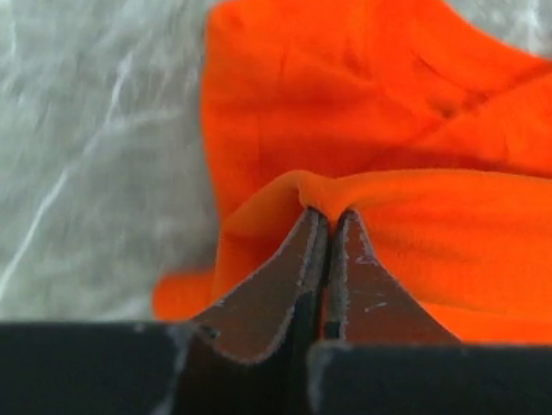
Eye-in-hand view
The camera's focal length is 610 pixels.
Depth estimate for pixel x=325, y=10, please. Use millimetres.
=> 240mm
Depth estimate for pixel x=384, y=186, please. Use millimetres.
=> 159mm
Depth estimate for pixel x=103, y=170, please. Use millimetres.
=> 236mm
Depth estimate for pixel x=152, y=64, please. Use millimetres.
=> 230mm
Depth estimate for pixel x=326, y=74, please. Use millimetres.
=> 242mm
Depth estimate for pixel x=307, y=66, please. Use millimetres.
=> 239mm
